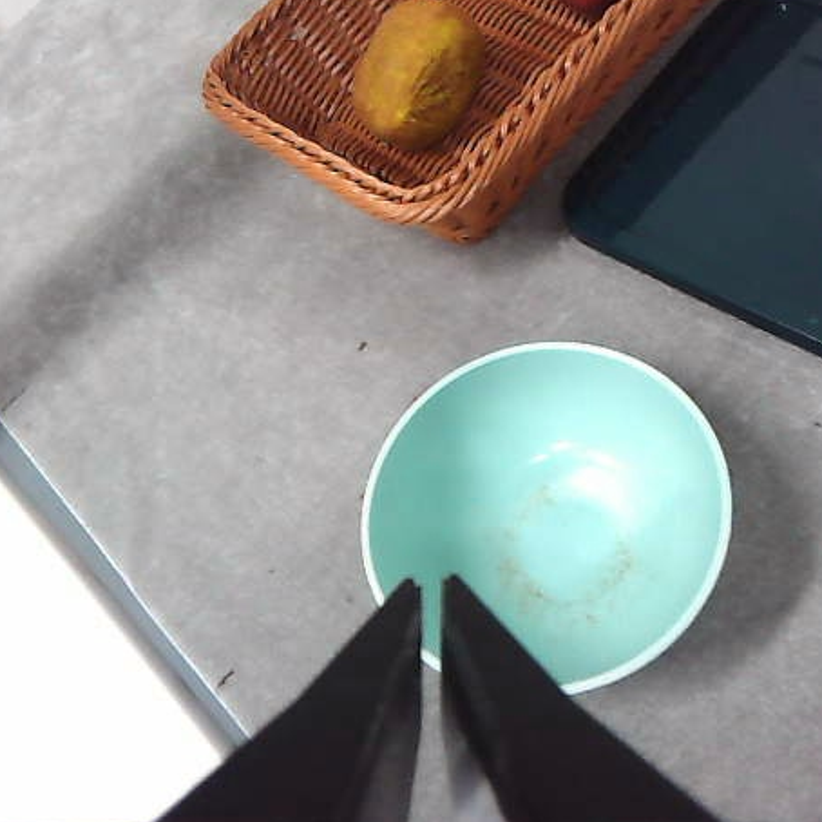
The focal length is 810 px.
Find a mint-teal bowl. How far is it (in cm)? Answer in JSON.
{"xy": [551, 475], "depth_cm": 31.5}
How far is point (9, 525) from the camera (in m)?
0.408
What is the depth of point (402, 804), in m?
0.100
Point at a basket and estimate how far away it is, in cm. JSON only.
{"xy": [277, 84], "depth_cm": 43.8}
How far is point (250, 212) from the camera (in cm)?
45.5
